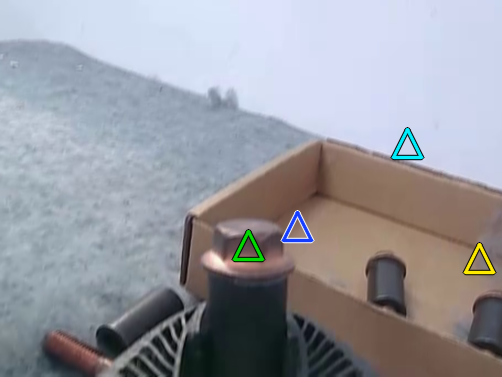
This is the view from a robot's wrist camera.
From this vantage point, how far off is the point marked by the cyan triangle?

0.459 meters

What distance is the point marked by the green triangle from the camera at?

0.112 meters

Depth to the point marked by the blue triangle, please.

0.322 meters

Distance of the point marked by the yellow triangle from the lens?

0.306 meters

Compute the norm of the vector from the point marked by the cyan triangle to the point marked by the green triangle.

0.380 meters

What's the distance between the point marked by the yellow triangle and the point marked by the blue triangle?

0.114 meters

